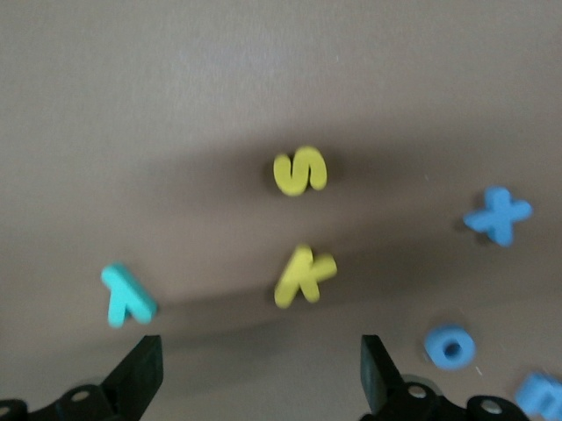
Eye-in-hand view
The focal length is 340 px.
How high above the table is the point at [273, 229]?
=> Approximately 0.0 centimetres.
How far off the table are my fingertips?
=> Approximately 2.5 centimetres.
